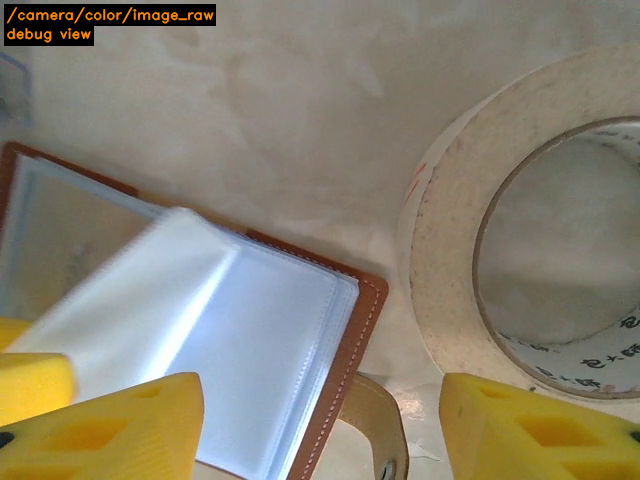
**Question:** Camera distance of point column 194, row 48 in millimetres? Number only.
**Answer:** 144

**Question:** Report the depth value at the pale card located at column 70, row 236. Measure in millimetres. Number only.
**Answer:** 150

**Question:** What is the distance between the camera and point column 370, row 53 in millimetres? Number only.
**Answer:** 139

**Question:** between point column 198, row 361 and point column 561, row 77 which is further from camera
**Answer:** point column 198, row 361

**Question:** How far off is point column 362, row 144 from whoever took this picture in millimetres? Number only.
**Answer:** 145

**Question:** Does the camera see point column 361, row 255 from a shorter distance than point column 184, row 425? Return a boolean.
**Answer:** False

